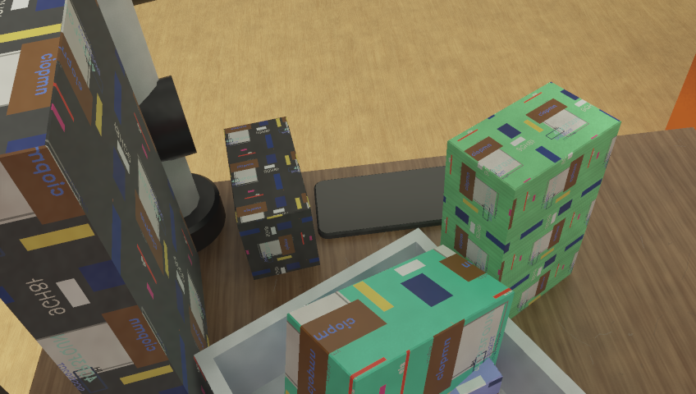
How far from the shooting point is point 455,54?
1.99m

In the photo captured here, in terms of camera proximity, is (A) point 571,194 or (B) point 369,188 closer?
(A) point 571,194

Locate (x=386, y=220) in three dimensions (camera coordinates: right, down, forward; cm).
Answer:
(3.7, 2.3, 59.0)

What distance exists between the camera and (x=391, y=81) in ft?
6.26

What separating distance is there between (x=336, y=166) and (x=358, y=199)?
3.436 feet

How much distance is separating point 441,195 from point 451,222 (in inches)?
5.79

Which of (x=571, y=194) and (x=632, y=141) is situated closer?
(x=571, y=194)

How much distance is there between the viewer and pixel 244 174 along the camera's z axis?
1.791 ft

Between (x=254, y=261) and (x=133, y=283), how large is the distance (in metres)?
0.23

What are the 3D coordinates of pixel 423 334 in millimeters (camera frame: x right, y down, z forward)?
(43, 78, 341)

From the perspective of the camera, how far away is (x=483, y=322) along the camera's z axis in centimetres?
37.3

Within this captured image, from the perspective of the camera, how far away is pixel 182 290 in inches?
17.75

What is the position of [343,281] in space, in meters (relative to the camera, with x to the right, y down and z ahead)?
(-0.003, 0.065, 0.462)

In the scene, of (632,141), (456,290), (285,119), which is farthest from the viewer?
(632,141)

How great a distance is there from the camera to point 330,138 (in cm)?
173.9

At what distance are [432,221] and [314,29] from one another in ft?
5.59

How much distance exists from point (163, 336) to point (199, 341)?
0.12 meters

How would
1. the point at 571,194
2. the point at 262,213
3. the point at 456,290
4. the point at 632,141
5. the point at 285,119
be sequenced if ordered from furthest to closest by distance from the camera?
the point at 632,141 → the point at 285,119 → the point at 262,213 → the point at 571,194 → the point at 456,290

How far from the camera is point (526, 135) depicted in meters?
0.41

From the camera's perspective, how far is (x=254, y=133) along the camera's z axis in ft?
1.92

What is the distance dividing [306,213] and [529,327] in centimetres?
21.2

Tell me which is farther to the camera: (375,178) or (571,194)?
(375,178)

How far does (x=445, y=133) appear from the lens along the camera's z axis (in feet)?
5.64
